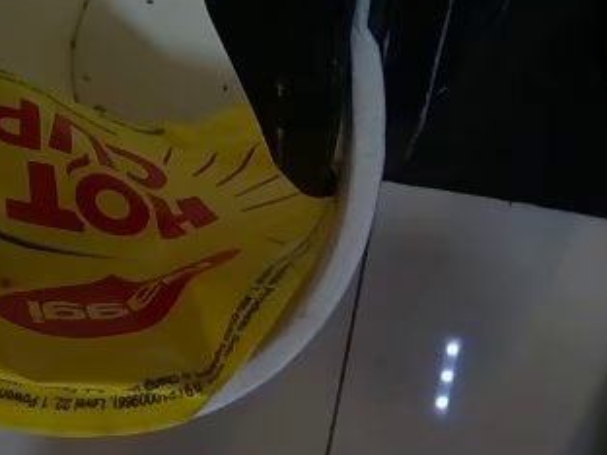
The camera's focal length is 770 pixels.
Which lies at a shorter distance from the camera: the surface at (20, 150) or the surface at (469, 341)? Reply in plain English. Answer: When the surface at (20, 150) and the surface at (469, 341) are compared by distance to the camera, the closer is the surface at (20, 150).
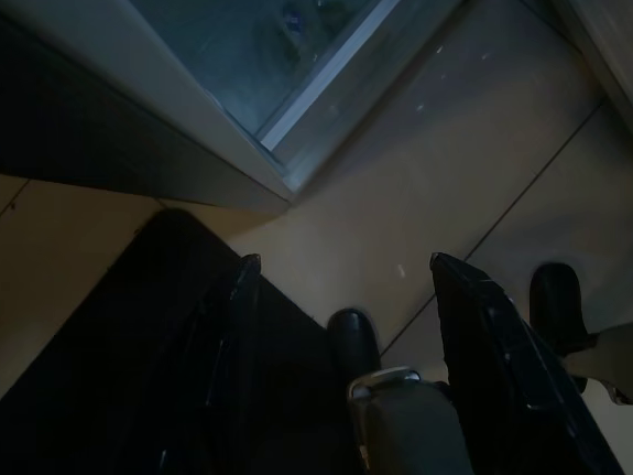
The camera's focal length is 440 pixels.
Which lies at a shorter distance from the camera: the surface at (631, 86) or the surface at (487, 326)? Reply in plain English. Answer: When the surface at (631, 86) and the surface at (487, 326) are compared by distance to the camera, the closer is the surface at (487, 326).
